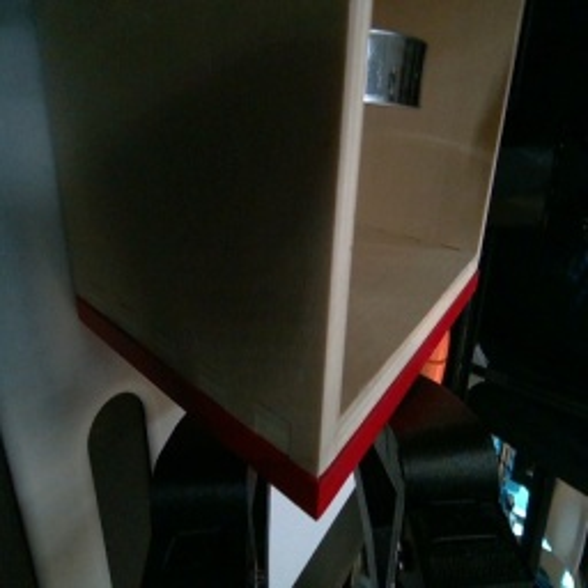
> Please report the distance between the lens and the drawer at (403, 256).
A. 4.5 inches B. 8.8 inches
A.
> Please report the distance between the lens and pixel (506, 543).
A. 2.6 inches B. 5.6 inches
A.
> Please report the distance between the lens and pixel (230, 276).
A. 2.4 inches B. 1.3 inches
A.
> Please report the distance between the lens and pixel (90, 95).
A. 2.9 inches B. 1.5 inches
A.
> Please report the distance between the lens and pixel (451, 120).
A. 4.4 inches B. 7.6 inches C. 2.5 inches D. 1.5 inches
A.
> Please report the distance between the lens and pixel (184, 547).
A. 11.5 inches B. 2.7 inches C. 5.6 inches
B.
